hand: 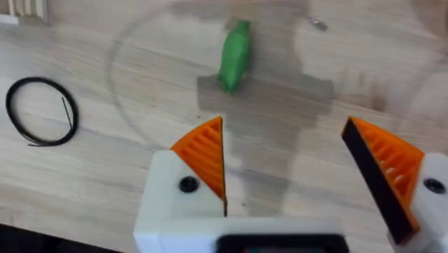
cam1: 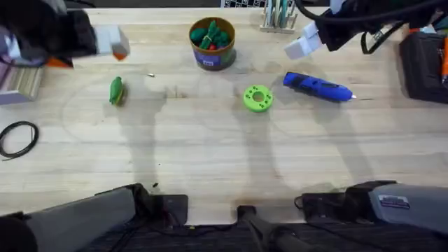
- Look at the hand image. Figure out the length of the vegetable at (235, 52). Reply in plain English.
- Tip to tip, the vegetable at (235, 52) measures about 9.7 cm.
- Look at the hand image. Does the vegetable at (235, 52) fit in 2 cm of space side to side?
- no
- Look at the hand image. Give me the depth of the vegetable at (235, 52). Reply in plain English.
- The vegetable at (235, 52) lies at roughly 32.3 cm from the camera.
